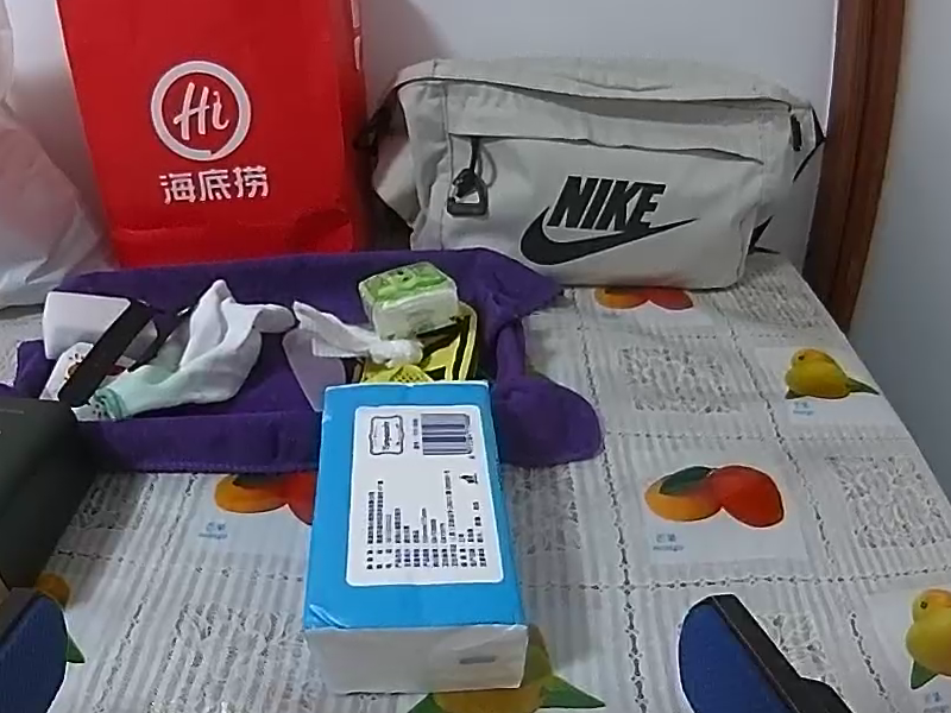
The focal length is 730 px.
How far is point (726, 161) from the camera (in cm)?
52.5
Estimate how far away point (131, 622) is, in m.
0.34
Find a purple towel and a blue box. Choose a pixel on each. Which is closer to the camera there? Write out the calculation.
Purple towel: at (263, 429), depth ~ 41.4 cm
Blue box: at (415, 606), depth ~ 28.0 cm
Comparison: 28.0 < 41.4
Closer: blue box
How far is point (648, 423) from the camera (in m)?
0.44
